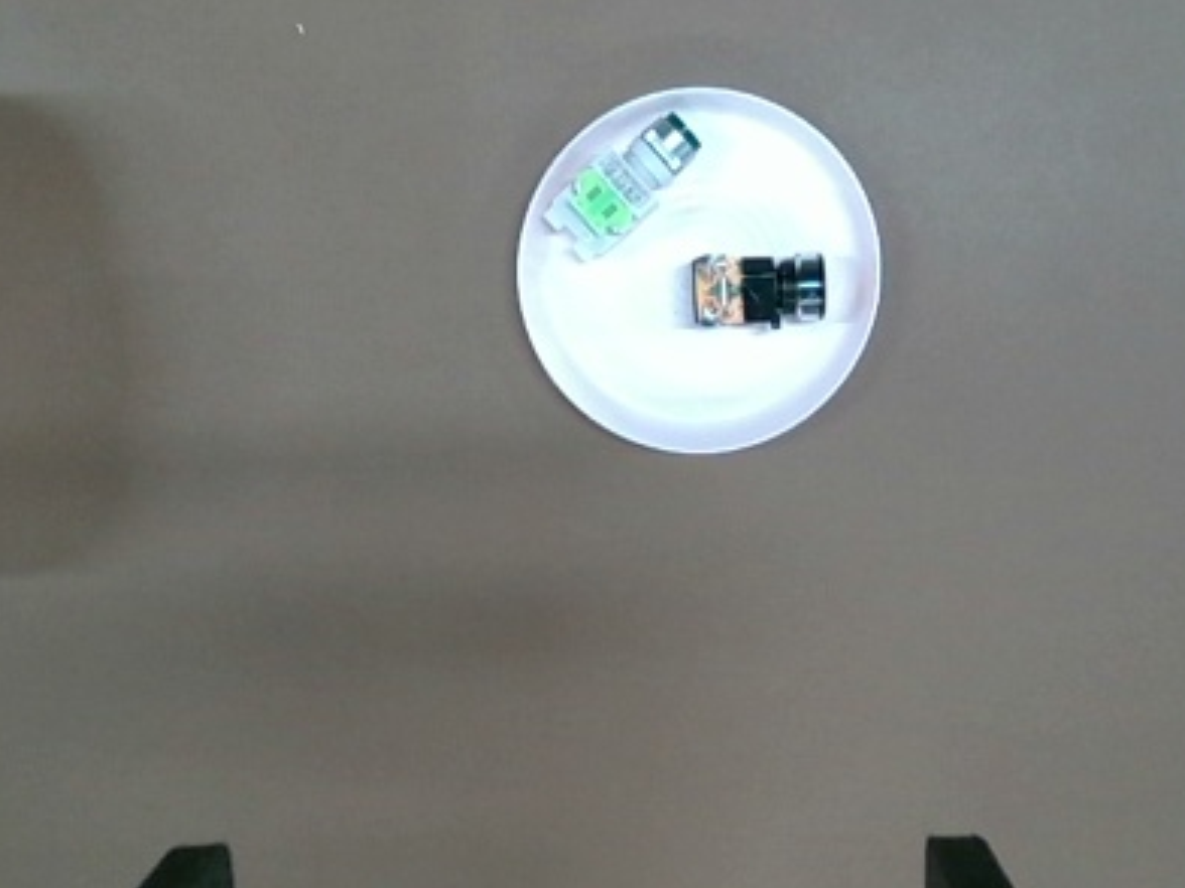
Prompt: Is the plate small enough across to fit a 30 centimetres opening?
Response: yes

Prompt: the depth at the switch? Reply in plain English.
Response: Roughly 58.9 centimetres.

